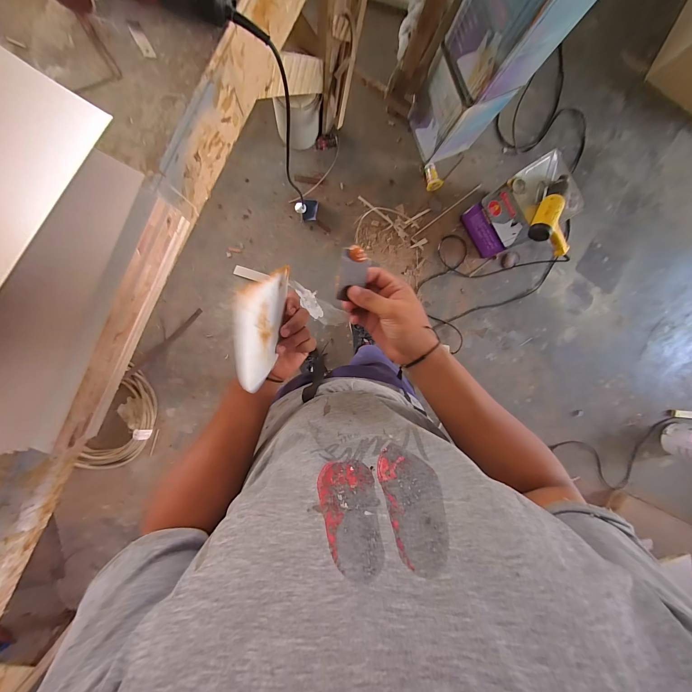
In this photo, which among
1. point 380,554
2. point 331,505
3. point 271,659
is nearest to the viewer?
point 271,659

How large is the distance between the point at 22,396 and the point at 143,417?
992 millimetres

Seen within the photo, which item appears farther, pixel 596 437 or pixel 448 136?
pixel 596 437

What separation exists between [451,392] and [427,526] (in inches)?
6.90

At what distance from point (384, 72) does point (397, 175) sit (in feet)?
1.63

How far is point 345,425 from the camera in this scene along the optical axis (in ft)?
1.11

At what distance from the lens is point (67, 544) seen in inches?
50.34

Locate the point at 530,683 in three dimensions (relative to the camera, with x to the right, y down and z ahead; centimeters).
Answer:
(8.4, 15.4, 13.5)

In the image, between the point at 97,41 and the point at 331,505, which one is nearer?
the point at 331,505

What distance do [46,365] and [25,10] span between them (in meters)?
0.56

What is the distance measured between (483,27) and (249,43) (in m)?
0.75

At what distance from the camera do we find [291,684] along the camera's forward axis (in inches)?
5.35

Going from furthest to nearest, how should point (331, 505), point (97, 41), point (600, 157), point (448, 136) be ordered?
1. point (600, 157)
2. point (448, 136)
3. point (97, 41)
4. point (331, 505)

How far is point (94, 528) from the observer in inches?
52.18

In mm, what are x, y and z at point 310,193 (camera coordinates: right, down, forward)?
(-154, -672, 1302)

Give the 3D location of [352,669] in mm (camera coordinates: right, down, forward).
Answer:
(3, 151, 138)

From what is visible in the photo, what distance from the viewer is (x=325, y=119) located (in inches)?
46.94

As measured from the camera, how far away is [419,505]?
22.2cm

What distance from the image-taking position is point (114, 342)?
0.43 meters

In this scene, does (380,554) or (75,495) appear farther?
(75,495)

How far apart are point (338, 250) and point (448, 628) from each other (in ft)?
4.49

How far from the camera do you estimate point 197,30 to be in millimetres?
478

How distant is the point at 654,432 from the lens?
1548 millimetres
